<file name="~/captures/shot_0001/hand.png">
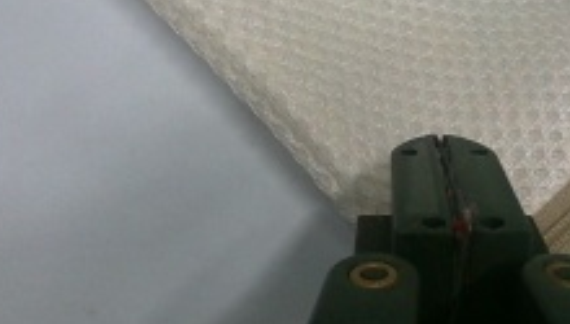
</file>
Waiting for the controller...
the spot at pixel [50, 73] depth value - 127 mm
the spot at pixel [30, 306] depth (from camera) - 108 mm
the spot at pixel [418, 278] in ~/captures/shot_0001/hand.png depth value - 66 mm
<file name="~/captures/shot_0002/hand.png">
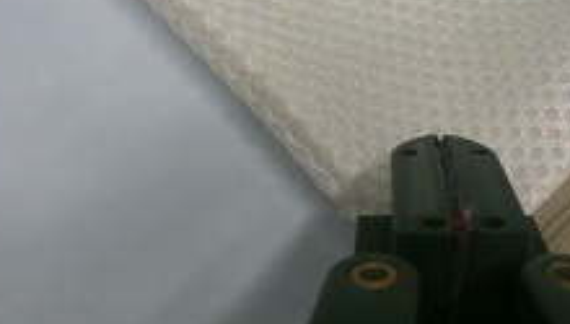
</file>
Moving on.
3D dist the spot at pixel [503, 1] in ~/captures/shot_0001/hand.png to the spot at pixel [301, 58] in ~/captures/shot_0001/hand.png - 56 mm
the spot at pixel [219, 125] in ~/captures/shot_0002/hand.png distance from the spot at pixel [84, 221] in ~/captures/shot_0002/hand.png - 31 mm
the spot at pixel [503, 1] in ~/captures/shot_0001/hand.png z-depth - 133 mm
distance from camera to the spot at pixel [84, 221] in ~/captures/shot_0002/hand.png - 114 mm
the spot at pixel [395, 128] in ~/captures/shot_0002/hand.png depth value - 102 mm
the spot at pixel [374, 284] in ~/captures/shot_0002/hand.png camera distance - 68 mm
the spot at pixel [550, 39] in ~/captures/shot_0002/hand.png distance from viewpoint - 109 mm
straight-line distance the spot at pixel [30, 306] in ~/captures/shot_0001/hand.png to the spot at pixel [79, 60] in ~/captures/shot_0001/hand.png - 51 mm
